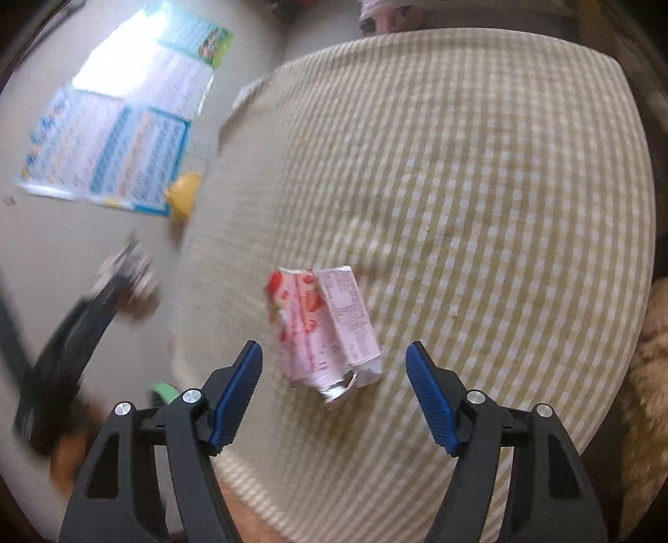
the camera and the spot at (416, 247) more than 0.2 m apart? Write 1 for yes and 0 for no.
0
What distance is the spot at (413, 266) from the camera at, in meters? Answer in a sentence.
The range from the camera to the spot at (413, 266) is 0.146 m.
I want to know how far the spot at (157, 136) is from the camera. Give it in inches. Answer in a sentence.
The z-distance from the camera to the spot at (157, 136) is 23.7 in.
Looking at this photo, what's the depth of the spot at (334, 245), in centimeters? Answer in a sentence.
The distance between the lens and the spot at (334, 245) is 18.1 cm.
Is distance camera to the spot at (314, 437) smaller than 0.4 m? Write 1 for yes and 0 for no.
1
